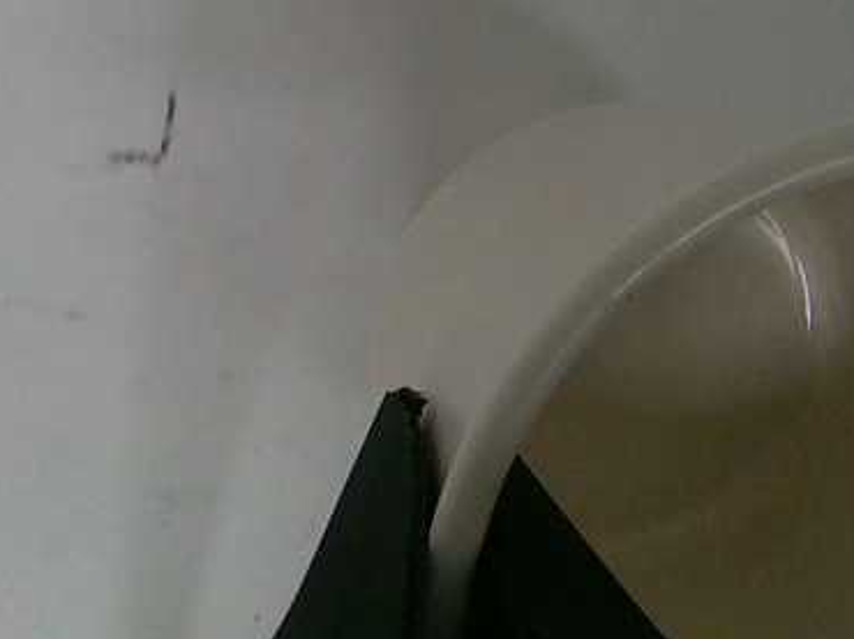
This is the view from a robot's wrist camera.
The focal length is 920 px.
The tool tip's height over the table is 9.1 cm.
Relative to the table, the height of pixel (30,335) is 0.0 cm.
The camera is 19.1 cm above the table.
